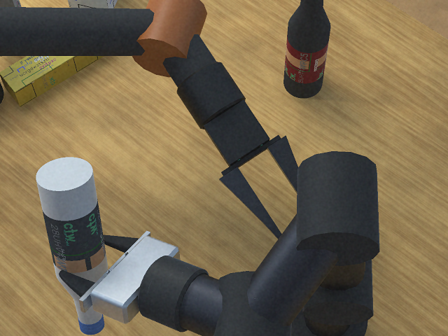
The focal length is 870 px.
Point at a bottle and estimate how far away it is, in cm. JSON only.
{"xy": [73, 227], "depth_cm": 92.6}
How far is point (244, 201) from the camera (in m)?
1.096
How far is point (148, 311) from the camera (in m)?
0.914
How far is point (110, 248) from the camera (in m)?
1.209
